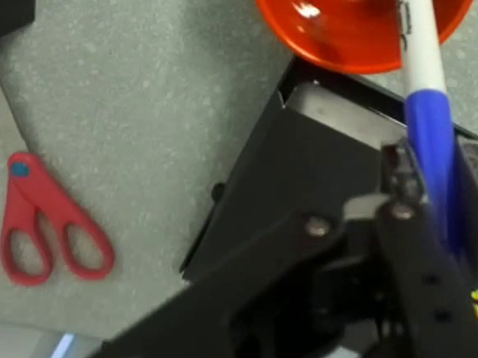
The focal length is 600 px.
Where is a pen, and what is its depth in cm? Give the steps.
Position in the image: (427, 105)
Opposite edges: (404, 80), (443, 73)
Apparent span = √((443 - 404)² + (80 - 73)²) = 40 px
Real span ≈ 1.2 cm
Distance = focal length · real span / apparent span = 600 · 1.2 / 40 = 18.0 cm
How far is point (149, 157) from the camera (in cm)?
36.2
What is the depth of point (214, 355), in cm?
8.8
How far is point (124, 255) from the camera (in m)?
0.389
